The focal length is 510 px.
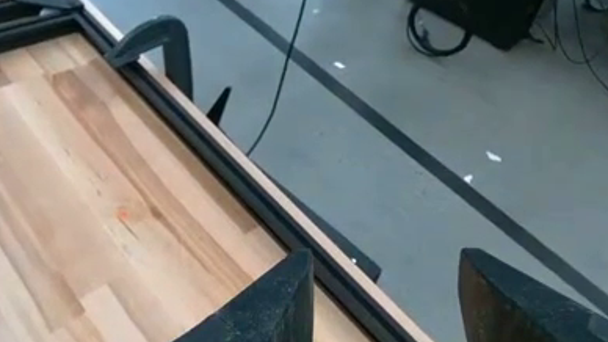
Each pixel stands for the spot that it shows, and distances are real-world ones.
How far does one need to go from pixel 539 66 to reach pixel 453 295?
1394 millimetres

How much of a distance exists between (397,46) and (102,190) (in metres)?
1.977

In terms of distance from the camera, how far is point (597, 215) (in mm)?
1717

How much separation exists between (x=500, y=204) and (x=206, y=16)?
1.441 m

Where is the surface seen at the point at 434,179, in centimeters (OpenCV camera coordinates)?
(45.5, 3.0, 173.7)

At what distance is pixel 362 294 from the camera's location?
0.421 metres

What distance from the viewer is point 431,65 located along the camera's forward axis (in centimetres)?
220.8

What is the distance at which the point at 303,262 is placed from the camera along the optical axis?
0.098 metres

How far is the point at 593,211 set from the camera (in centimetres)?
172.5

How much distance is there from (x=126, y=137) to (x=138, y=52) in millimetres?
112

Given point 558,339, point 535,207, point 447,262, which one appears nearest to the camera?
point 558,339

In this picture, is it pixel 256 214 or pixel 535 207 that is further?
pixel 535 207

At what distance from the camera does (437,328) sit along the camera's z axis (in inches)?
53.55

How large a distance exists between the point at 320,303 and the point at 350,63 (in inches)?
71.02

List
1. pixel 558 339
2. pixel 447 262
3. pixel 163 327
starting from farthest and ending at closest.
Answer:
pixel 447 262 → pixel 163 327 → pixel 558 339

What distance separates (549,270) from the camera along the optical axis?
1.534 m

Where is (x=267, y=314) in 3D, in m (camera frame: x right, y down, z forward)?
(-0.005, 0.021, 0.075)

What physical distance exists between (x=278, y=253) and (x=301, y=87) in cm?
158.8

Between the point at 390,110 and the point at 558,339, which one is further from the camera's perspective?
the point at 390,110

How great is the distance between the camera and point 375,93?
2.020 meters

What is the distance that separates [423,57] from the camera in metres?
2.239

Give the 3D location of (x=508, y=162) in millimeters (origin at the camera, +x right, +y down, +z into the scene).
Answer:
(761, -32, 1841)

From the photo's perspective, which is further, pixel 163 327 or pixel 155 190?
pixel 155 190
